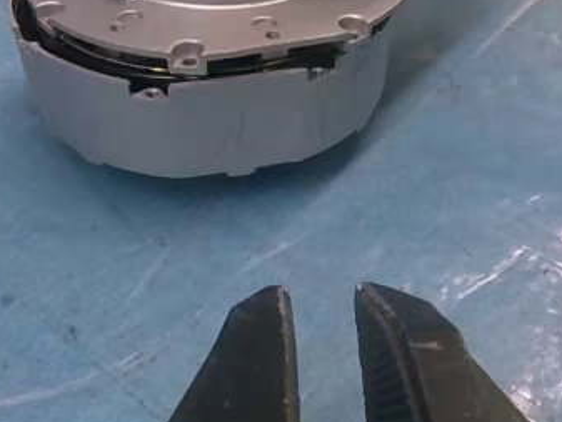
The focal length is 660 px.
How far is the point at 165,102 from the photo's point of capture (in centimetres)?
13.5

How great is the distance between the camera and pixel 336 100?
15.2cm

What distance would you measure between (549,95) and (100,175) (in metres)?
0.132

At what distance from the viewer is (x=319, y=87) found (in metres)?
0.146

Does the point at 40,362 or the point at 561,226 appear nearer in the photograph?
the point at 40,362

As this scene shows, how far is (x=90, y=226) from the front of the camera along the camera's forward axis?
0.513 feet

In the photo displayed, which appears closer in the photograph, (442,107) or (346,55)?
(346,55)

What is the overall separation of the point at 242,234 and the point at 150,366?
0.040 meters

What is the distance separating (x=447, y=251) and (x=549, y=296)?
2.4 centimetres

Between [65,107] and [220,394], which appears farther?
[65,107]

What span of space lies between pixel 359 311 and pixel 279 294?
0.012 metres

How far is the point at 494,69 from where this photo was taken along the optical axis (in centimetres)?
21.0

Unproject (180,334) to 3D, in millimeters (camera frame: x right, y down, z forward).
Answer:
(-21, 26, 137)

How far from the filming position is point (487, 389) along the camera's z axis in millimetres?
72

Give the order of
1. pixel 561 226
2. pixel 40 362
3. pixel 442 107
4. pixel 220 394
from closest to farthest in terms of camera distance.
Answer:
pixel 220 394, pixel 40 362, pixel 561 226, pixel 442 107

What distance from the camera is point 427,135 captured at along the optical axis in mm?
185

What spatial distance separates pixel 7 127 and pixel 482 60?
0.145m

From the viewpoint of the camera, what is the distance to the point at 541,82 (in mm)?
205

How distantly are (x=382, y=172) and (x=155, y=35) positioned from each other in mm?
69

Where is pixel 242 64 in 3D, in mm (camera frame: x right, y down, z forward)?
(-8, -30, 136)

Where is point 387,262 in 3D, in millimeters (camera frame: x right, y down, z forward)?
(24, 12, 151)

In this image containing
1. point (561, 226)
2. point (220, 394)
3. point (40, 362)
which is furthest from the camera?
point (561, 226)

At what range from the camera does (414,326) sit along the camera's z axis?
0.081 metres
